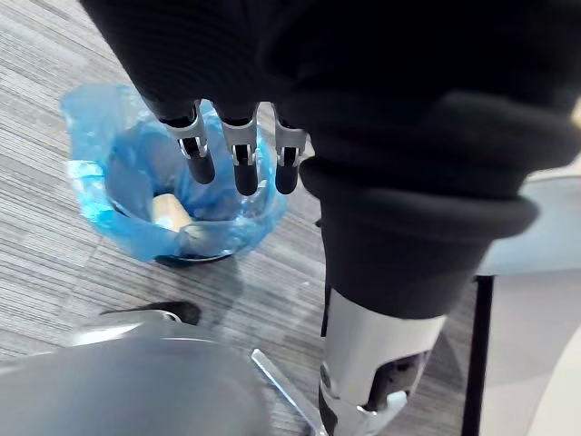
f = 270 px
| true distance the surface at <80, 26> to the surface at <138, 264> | 51.5 centimeters |
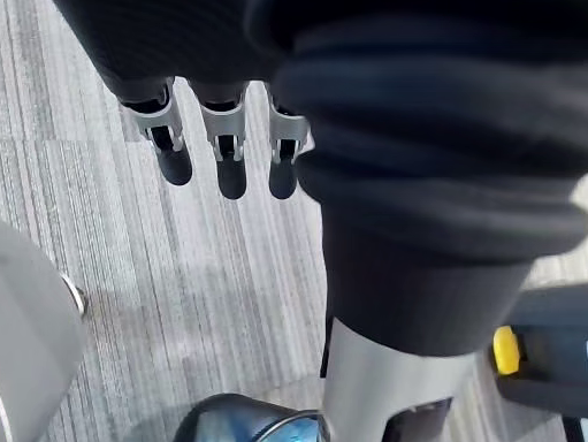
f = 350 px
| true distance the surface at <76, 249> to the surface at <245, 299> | 26.5 centimeters |
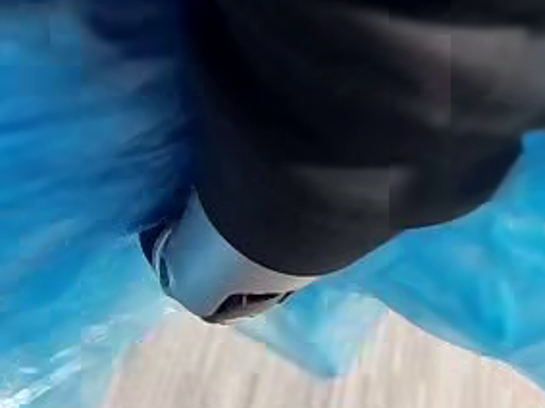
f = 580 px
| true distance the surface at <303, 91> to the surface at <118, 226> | 5.8 centimeters |
